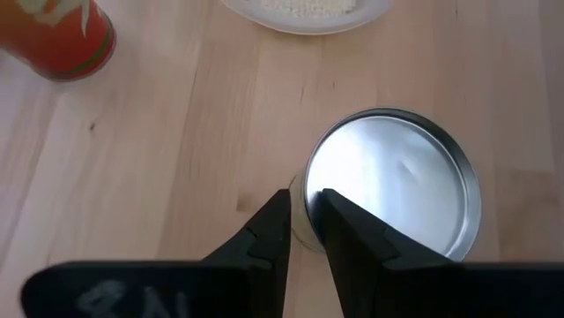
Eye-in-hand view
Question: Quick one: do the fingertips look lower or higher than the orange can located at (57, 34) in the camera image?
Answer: lower

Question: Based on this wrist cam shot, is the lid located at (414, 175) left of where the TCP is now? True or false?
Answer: false

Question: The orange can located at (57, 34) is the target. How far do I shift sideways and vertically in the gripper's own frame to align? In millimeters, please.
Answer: 151 millimeters to the left / 67 millimeters up

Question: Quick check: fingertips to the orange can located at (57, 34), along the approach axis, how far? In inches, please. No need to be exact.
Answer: 4 inches

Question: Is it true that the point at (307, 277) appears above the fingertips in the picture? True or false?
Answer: false

